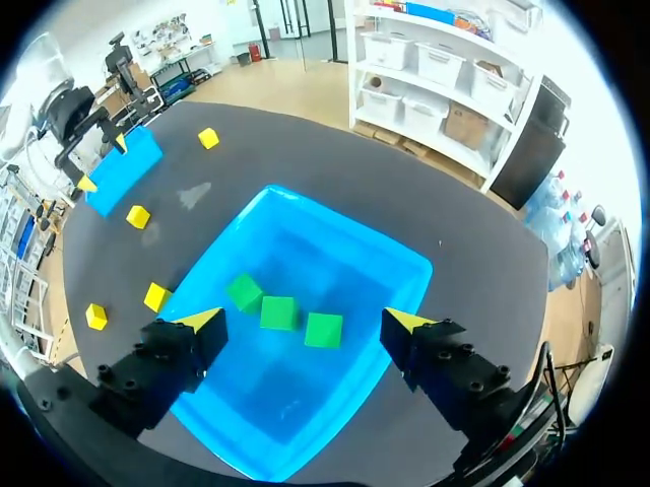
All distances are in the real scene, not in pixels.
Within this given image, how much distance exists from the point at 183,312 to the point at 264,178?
0.728 ft

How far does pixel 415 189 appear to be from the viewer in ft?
0.893

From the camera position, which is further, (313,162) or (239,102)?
(239,102)

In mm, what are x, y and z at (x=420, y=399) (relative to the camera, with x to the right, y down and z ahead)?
(111, 166, 151)

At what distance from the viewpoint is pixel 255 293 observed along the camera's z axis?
0.189 meters

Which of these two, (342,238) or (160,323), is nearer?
(160,323)

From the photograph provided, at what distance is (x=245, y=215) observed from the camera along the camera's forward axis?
19.0 cm

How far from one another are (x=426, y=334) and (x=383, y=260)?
0.372 feet

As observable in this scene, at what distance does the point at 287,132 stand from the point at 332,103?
1.727 m

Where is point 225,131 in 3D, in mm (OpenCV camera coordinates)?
(-189, -231, 403)

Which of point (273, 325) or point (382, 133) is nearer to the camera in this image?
point (273, 325)

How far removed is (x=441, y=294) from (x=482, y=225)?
0.427 feet

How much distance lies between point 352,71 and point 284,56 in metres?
2.725

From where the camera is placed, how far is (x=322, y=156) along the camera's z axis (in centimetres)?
32.1

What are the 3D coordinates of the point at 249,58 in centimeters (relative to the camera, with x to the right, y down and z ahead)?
(-116.1, -330.9, 281.5)

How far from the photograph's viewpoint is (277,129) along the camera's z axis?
377 mm

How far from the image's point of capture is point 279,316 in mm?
176

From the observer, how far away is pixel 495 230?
0.743ft

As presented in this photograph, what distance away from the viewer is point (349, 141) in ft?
1.097

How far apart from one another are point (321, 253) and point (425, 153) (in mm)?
1393

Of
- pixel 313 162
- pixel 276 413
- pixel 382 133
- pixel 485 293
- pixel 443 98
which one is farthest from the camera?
pixel 382 133

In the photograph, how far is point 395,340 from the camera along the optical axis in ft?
0.284

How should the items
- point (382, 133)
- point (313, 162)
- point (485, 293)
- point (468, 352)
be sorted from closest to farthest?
point (468, 352) → point (485, 293) → point (313, 162) → point (382, 133)
